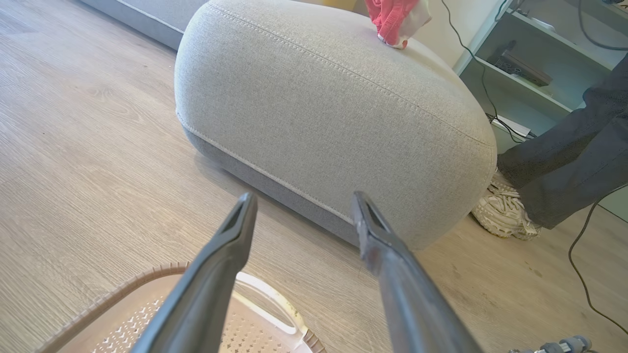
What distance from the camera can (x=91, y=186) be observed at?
1.416 ft

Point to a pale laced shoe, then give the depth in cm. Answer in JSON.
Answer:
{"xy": [505, 215], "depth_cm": 78.4}

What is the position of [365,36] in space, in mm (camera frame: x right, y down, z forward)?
(92, -226, 406)

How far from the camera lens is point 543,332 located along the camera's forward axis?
554 millimetres

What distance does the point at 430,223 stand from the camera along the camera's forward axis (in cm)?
38.4

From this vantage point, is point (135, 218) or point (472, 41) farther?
point (472, 41)

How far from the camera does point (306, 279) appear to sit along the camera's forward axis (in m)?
0.45

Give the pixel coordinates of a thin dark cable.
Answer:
[570, 254]

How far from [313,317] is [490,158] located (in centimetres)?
37.8

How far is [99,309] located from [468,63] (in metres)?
1.71

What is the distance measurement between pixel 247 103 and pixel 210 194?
234 mm

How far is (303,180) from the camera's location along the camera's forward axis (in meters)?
0.42

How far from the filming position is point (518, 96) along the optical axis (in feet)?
4.35

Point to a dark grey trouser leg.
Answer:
(574,157)

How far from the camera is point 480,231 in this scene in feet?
2.58

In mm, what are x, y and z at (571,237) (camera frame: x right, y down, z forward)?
(1195, 314, 1038)

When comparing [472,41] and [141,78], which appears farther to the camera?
[472,41]

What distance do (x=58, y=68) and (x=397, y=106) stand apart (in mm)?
897

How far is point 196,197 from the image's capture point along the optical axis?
49.7 centimetres

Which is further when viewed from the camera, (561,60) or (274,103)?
(561,60)
